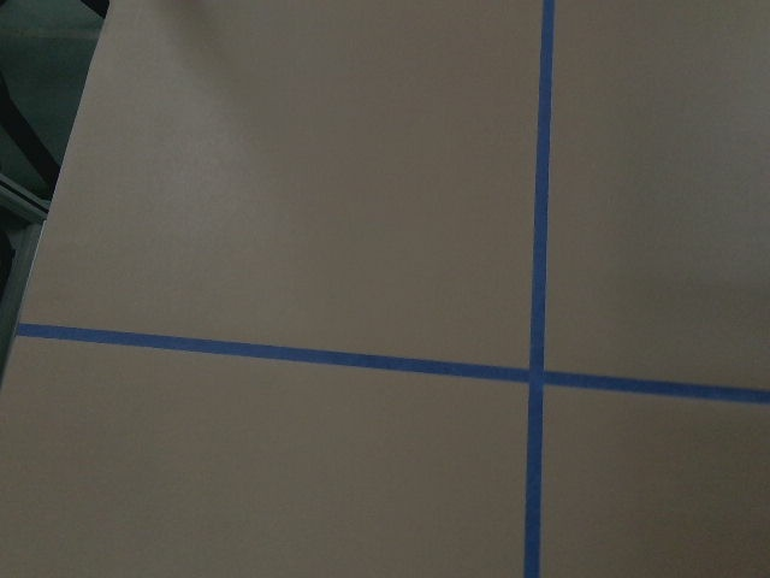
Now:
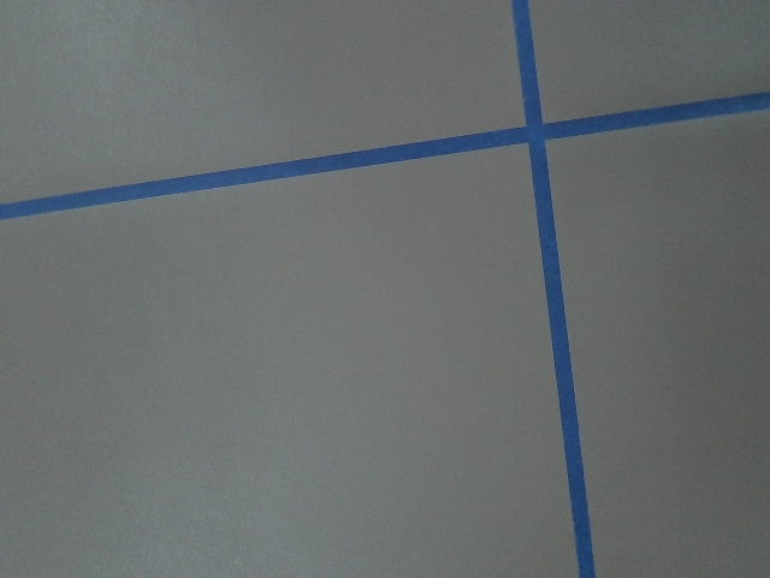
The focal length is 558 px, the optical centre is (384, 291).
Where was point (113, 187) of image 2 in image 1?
[168, 335]
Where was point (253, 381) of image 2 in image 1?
[233, 543]
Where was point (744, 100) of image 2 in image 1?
[719, 390]
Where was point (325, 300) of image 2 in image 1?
[321, 481]
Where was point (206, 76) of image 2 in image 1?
[273, 265]
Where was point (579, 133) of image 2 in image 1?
[573, 385]
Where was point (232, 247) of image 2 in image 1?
[252, 412]
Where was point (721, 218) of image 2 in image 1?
[691, 491]
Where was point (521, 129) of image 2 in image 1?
[524, 370]
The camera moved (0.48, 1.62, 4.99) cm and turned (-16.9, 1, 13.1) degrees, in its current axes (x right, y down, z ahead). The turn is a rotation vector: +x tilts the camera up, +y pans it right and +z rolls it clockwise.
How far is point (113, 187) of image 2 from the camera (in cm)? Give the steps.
Same point in image 1: (168, 335)
Lens distortion: small
Without the rotation = (168, 335) rotated by (16.9, -1, -13.1) degrees = (152, 220)
Parallax in x = 152 - 113 = 39 px
Pixels from centre = 152 - 384 = -232 px
Depth = (focal length * move right - pixels from centre * move ahead) / parallax = (558 * 0.48 - (-232) * 4.99) / 39 = (267.84 - (-1157.68)) / 39 = 1425.52 / 39 = 36.6 cm
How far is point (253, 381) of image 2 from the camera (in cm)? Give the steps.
Same point in image 1: (233, 543)
Lens distortion: small
Without the rotation = (233, 543) rotated by (16.9, -1, -13.1) degrees = (275, 391)
Parallax in x = 275 - 253 = 22 px
Pixels from centre = 275 - 384 = -109 px
Depth = (focal length * move right - pixels from centre * move ahead) / parallax = (558 * 0.48 - (-109) * 4.99) / 22 = (267.84 - (-543.91)) / 22 = 811.75 / 22 = 36.9 cm
